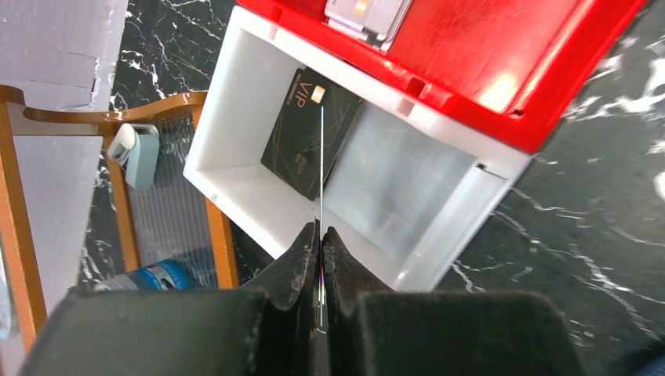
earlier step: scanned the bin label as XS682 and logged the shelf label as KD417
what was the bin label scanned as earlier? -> XS682
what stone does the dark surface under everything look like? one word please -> marble
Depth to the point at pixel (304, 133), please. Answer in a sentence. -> Seen from the camera, the point at pixel (304, 133) lies at a depth of 26.5 cm.
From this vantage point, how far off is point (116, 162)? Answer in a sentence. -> Along the camera's viewing axis, point (116, 162) is 38.8 cm out.
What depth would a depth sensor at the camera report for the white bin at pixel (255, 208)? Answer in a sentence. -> Seen from the camera, the white bin at pixel (255, 208) lies at a depth of 23.7 cm.
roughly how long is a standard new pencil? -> a standard new pencil is about 19 cm long.
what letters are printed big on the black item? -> vip
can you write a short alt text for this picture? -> a dark gripper reaches into a white bin beside a red one, with a wooden-framed rack off to the left.
